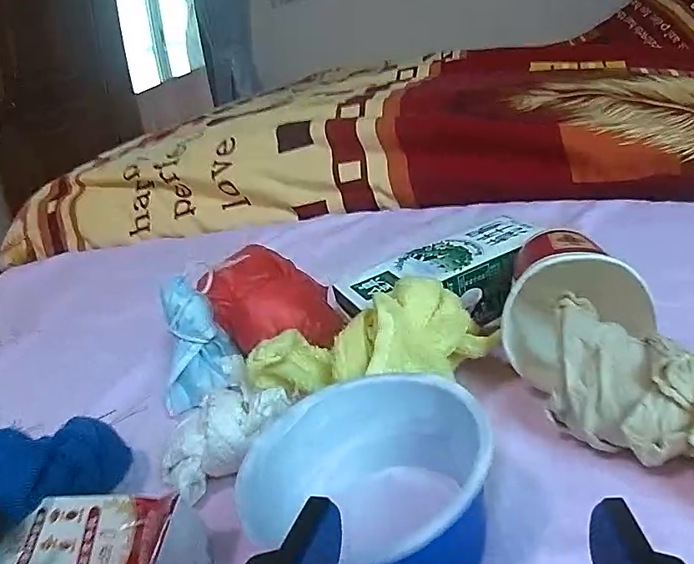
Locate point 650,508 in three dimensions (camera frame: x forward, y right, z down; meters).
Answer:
(0.150, 0.109, 0.081)

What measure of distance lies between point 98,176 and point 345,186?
19.06 inches

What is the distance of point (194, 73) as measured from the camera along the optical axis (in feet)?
9.626

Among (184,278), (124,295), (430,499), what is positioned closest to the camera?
(430,499)

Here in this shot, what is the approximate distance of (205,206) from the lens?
25.24 inches

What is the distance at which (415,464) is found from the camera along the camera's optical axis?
0.186 m

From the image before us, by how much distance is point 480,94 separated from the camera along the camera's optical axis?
0.535 m

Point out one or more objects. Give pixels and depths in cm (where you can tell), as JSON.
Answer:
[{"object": "green-and-white box", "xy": [450, 264], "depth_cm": 28.8}, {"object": "red-and-yellow quilt", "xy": [541, 134], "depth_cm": 45.2}, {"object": "blue cup", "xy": [374, 510]}, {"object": "yellow rag", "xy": [391, 334], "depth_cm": 20.7}, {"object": "red paper cup", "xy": [615, 289], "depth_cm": 19.4}]

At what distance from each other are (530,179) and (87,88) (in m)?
2.639

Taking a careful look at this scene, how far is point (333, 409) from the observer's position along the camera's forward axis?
0.613ft

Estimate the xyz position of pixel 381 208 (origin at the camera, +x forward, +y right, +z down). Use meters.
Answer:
(0.539, 0.035, -0.078)

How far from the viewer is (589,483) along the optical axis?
0.170 m

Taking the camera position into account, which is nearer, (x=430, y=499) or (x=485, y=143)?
(x=430, y=499)

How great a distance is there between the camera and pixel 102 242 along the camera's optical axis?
74.0 cm

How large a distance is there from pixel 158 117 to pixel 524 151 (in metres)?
3.041

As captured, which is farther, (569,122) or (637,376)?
(569,122)

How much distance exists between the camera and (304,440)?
7.11 inches

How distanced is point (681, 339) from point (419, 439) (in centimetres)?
15.9
